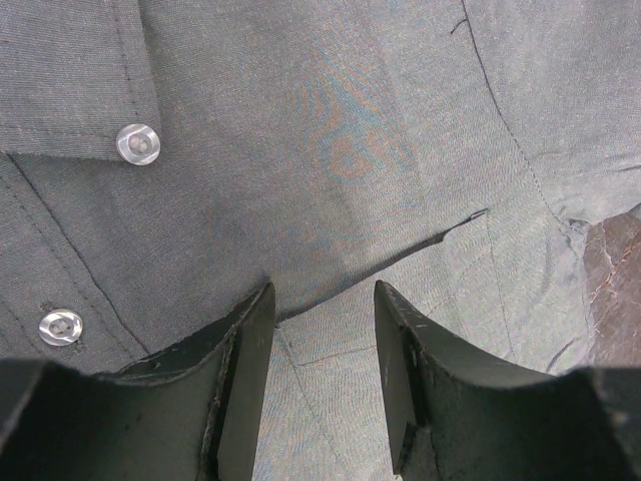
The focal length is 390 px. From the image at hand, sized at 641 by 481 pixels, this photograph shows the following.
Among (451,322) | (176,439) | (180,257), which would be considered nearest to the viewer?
(176,439)

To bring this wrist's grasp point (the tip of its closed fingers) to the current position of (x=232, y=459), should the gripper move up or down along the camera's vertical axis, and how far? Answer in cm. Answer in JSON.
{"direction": "down", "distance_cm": 3.0}

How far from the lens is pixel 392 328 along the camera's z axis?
10.8cm

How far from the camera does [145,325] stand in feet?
0.441

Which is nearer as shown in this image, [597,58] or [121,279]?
[121,279]

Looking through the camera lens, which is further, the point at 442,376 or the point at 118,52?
the point at 118,52

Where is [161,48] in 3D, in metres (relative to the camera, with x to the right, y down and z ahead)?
(-0.053, -0.062, 0.124)

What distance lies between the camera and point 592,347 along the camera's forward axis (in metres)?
0.247

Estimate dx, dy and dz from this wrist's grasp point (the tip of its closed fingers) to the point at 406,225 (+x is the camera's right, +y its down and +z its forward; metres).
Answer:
(0.036, -0.026, 0.021)

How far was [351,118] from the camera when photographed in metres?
0.153

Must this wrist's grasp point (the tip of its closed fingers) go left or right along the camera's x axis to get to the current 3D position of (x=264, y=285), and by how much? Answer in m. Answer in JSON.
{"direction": "left", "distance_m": 0.021}

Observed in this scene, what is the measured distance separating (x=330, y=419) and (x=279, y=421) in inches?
0.97

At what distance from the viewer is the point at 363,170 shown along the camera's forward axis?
157mm

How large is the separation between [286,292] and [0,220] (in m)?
0.093

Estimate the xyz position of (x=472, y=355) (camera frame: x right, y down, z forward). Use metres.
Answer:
(0.030, 0.024, 0.082)

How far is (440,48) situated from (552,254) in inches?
4.93

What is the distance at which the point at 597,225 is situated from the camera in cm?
22.7

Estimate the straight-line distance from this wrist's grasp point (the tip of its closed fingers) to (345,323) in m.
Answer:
0.025

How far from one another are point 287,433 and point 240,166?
0.363ft

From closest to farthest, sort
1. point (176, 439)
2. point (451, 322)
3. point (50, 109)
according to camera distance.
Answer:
point (176, 439)
point (50, 109)
point (451, 322)

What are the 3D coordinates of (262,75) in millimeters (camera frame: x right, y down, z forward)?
(-22, -59, 138)

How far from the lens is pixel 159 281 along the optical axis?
5.29 inches

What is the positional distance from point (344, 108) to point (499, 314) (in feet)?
0.435

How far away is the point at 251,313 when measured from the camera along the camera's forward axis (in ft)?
0.367

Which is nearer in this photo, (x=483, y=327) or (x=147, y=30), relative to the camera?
(x=147, y=30)

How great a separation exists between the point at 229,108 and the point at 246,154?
1.6cm

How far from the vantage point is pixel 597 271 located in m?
0.234
